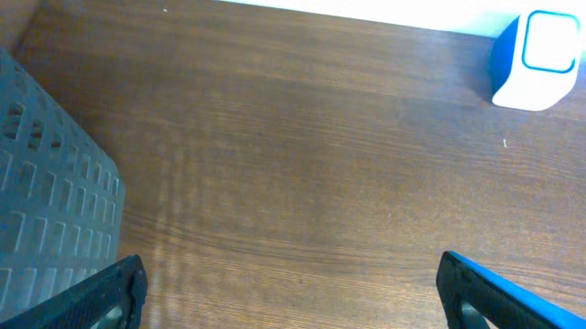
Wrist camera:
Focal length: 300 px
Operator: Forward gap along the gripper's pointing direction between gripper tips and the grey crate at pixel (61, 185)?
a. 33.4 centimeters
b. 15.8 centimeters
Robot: b.
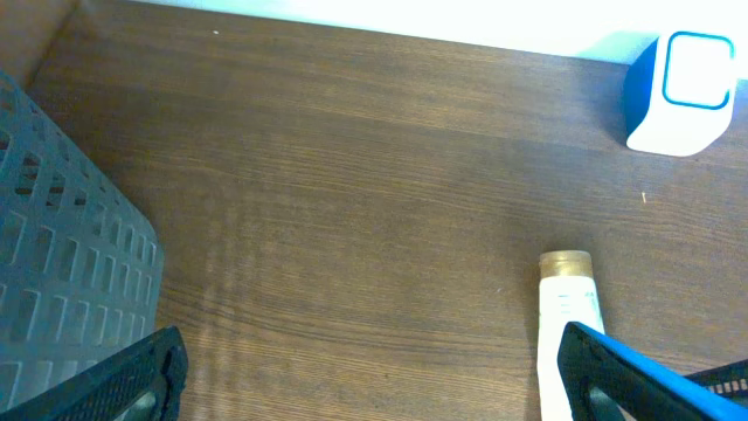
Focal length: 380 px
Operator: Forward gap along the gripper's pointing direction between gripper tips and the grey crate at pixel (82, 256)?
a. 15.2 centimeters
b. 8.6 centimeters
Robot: a.
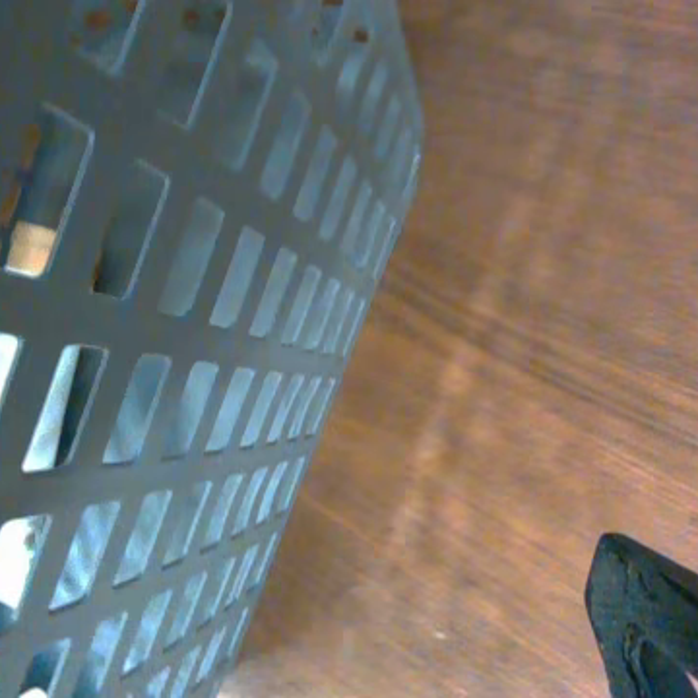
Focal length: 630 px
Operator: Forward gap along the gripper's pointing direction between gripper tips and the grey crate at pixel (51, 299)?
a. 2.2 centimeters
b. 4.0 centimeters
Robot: b.
